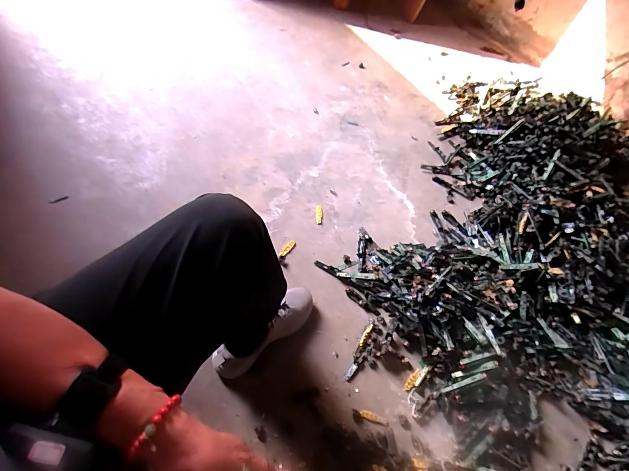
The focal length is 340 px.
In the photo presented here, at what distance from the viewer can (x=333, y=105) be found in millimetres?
1179

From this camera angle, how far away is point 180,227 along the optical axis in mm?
360

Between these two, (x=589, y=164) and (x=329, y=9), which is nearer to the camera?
(x=589, y=164)

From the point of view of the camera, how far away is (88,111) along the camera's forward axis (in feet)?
3.52

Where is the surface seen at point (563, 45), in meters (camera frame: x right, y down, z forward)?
(0.843, -0.643, 1.158)

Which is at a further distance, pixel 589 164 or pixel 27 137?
pixel 27 137

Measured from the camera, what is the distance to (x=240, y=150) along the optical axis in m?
1.07

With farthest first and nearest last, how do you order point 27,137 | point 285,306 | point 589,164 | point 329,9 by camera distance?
1. point 329,9
2. point 27,137
3. point 589,164
4. point 285,306

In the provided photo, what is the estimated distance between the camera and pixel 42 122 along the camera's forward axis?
1056 mm

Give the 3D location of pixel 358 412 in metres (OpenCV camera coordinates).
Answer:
(0.095, 0.381, 0.735)

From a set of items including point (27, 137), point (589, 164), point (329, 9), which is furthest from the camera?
point (329, 9)

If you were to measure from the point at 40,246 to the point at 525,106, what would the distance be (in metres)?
1.46

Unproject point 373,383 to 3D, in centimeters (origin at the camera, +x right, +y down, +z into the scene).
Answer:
(13.3, 33.3, 76.7)

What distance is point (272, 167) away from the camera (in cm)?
104.0

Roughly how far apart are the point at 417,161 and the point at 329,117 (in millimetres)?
329

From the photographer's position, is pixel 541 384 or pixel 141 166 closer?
pixel 541 384

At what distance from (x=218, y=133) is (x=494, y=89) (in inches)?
35.98

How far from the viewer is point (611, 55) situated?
1074 mm

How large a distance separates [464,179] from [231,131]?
75.1cm

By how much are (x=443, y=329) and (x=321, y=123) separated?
2.482 ft

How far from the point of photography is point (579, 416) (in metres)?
0.76

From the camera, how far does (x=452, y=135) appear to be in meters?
1.13

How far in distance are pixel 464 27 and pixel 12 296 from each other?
163.3 centimetres
